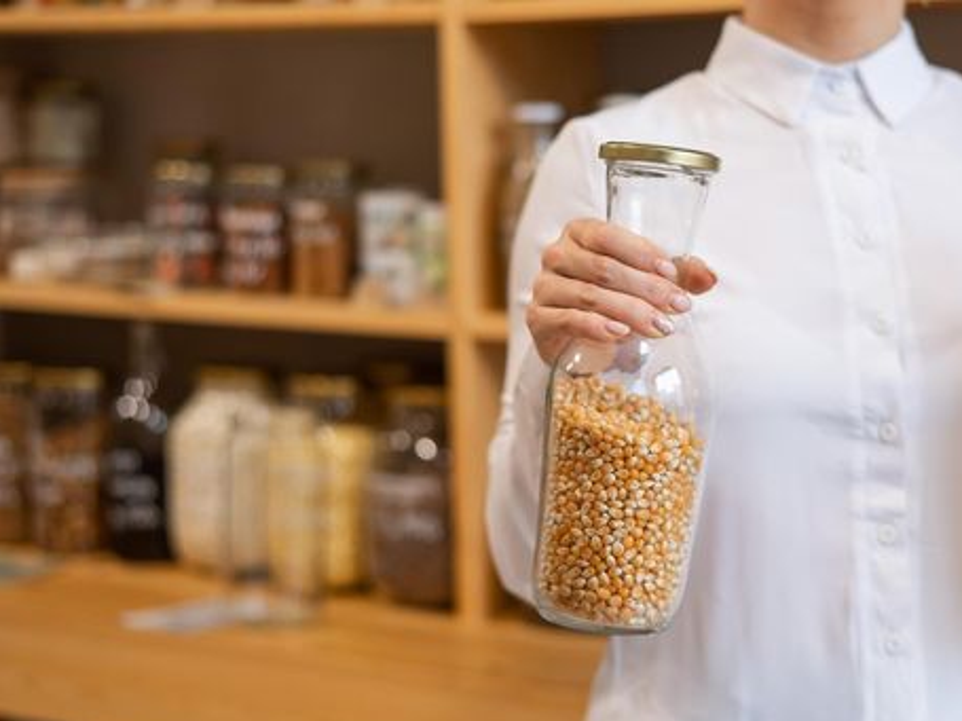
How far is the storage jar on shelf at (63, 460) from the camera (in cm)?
237.7
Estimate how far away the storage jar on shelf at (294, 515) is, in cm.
212.1
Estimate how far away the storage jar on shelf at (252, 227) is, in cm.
222.3
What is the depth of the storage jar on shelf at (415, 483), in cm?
209.6
